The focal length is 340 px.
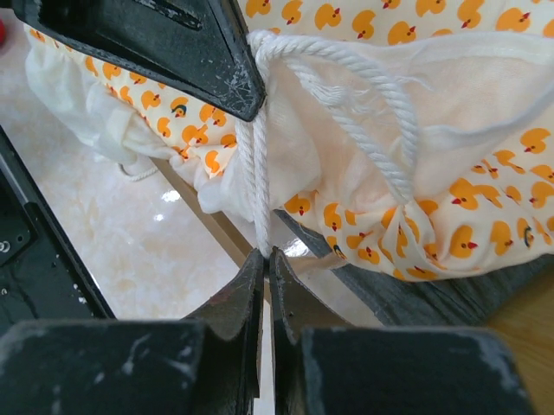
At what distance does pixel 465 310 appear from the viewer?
0.238 meters

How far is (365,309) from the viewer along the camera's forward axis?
1.075ft

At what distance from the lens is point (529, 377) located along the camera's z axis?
0.555 ft

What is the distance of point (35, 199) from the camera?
16.56 inches

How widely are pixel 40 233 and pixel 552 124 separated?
19.90 inches

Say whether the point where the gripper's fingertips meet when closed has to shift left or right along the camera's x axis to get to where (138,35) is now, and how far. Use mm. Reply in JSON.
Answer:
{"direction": "left", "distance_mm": 47}

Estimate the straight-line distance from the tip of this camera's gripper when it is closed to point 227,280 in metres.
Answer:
0.221

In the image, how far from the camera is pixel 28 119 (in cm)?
43.5

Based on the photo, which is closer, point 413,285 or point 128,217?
point 413,285

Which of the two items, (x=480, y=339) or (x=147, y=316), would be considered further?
(x=147, y=316)

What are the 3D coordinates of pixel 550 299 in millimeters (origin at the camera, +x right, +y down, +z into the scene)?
(172, 56, 211)

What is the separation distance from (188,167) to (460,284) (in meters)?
0.219

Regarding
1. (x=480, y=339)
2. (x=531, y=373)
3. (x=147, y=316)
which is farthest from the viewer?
(x=147, y=316)

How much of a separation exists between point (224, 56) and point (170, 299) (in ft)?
1.002

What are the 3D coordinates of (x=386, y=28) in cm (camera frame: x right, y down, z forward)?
(6.9, -11.5, 21.3)

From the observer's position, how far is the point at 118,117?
274 millimetres

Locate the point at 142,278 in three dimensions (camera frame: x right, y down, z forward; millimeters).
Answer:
(-150, 76, 377)

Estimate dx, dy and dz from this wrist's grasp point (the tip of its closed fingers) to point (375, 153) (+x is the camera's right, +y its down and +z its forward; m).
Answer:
(0.042, -0.042, -0.018)

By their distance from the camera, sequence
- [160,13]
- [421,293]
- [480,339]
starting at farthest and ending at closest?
[421,293], [160,13], [480,339]

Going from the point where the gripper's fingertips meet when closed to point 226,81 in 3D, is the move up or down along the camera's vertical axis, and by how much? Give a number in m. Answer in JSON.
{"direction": "up", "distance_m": 0.068}

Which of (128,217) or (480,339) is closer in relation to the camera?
(480,339)

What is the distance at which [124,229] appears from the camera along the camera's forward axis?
15.30 inches

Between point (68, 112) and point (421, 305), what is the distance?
0.349 meters

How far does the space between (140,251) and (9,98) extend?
0.287m

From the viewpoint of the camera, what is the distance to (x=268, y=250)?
0.445 feet

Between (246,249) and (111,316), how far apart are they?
0.689 feet

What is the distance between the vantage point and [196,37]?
119 millimetres
